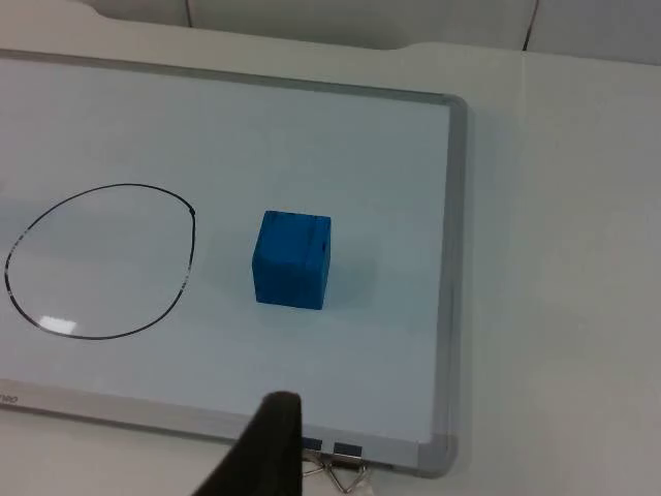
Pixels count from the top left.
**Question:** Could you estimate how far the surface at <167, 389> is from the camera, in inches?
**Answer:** Seen from the camera, the surface at <167, 389> lies at a depth of 16.9 inches.

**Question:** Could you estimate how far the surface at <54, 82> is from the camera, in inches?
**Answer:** Seen from the camera, the surface at <54, 82> lies at a depth of 25.8 inches.

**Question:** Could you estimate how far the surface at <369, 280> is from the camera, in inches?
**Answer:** Seen from the camera, the surface at <369, 280> lies at a depth of 19.2 inches.

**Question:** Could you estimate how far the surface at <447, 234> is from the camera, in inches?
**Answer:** Seen from the camera, the surface at <447, 234> lies at a depth of 20.5 inches.

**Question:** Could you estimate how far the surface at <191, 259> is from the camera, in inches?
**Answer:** Seen from the camera, the surface at <191, 259> lies at a depth of 19.7 inches.

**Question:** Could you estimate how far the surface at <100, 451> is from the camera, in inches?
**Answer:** Seen from the camera, the surface at <100, 451> lies at a depth of 15.9 inches.

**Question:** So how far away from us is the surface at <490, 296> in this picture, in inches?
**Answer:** In this image, the depth of the surface at <490, 296> is roughly 19.1 inches.

